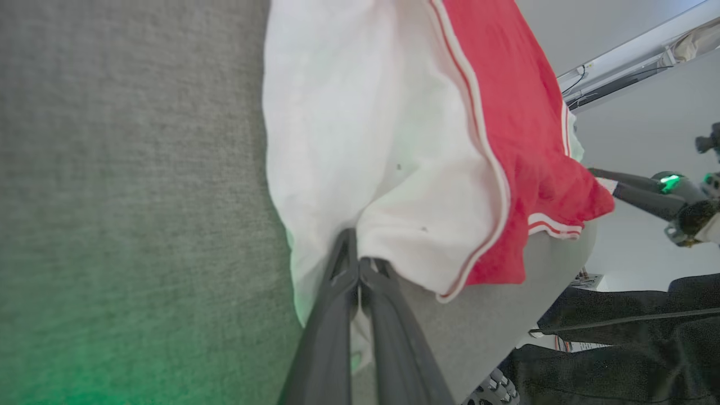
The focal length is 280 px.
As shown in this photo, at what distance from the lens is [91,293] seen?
61mm

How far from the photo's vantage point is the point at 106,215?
2.52 inches

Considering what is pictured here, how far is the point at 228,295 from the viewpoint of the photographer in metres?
0.079

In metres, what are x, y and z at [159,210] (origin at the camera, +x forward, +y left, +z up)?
(0.071, 0.051, -0.004)

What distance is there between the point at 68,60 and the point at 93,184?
1.23 inches

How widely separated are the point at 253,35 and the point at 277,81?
0.062ft

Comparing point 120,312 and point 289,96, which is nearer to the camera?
point 120,312

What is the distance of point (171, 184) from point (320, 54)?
0.226ft

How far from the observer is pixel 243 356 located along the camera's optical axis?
0.080 m

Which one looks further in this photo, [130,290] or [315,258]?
[315,258]

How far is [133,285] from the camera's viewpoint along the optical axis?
0.066 m

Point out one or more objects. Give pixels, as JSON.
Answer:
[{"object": "white cloth", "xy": [390, 229]}]

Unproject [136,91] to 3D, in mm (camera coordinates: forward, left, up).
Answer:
(71, 58, 27)

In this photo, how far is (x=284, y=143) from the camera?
0.301 feet

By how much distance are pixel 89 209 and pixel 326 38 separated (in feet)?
0.298

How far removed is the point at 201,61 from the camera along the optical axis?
0.082 meters

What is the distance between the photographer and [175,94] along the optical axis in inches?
3.01
